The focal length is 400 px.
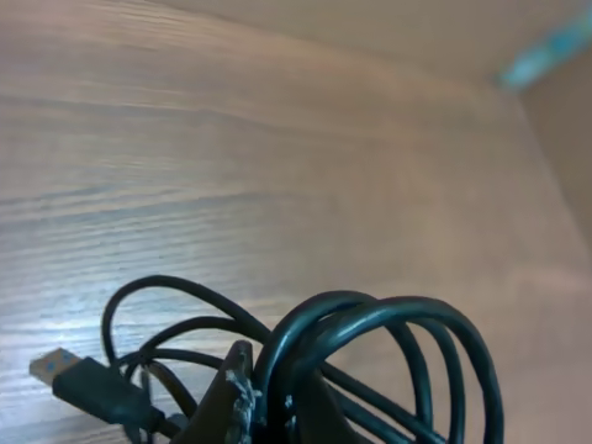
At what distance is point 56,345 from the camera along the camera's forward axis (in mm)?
303

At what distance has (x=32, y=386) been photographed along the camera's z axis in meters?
0.287

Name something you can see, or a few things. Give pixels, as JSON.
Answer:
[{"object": "cables", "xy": [296, 333]}]

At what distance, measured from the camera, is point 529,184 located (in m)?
0.704

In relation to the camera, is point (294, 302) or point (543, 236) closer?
point (294, 302)

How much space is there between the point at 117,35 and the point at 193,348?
0.351 metres

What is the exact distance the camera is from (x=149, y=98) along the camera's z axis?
1.402ft

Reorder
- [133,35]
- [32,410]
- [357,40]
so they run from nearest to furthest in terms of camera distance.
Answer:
[32,410] → [133,35] → [357,40]

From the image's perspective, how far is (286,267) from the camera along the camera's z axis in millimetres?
424

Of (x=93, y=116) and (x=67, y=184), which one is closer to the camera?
(x=67, y=184)

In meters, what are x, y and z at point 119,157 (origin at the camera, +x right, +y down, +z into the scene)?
(-0.174, -0.063, 0.385)

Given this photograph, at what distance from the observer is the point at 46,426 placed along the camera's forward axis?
0.282 meters

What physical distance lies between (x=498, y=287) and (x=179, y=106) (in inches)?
18.95

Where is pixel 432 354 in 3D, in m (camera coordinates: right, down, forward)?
(0.157, 0.153, 0.468)

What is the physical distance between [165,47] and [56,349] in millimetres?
346

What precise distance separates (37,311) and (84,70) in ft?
0.814

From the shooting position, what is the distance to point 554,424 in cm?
51.2

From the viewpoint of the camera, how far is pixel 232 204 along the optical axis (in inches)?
16.66
